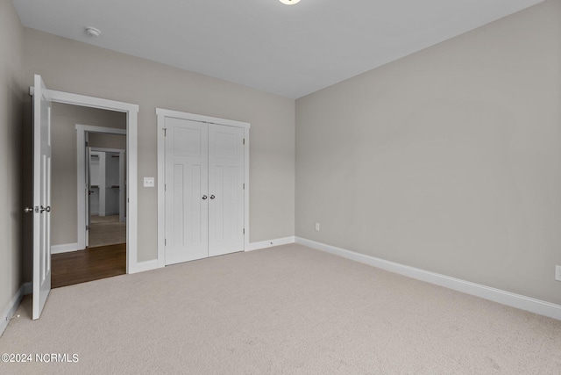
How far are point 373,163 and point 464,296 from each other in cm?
183

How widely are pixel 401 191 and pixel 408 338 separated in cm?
187

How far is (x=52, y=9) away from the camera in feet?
7.86

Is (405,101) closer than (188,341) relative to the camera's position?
No

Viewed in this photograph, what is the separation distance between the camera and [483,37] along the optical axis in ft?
8.55

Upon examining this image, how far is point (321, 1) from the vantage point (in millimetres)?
2279

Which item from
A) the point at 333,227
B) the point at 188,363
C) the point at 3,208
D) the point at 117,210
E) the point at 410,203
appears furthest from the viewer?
the point at 117,210

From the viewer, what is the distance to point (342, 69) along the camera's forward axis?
3662 millimetres

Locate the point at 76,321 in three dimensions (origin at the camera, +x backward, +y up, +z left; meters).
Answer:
(-2.12, -1.08, 1.65)

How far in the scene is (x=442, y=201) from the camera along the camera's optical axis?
2.95m

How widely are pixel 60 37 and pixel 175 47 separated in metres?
1.17

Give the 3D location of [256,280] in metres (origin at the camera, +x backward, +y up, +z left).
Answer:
(-3.04, -1.08, 0.28)

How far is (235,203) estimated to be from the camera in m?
4.24

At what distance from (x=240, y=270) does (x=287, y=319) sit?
1.33m

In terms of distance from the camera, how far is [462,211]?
2.79m

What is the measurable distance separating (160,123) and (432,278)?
3.87m

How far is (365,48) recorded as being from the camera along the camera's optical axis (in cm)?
307

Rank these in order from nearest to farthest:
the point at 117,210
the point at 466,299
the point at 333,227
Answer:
the point at 466,299 → the point at 333,227 → the point at 117,210

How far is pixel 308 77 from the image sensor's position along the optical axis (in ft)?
12.9

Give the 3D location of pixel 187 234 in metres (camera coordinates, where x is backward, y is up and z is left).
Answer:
(-3.72, -0.67, 1.33)

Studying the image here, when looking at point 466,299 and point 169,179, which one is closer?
point 466,299

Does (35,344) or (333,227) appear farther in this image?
(333,227)

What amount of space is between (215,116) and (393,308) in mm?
3381
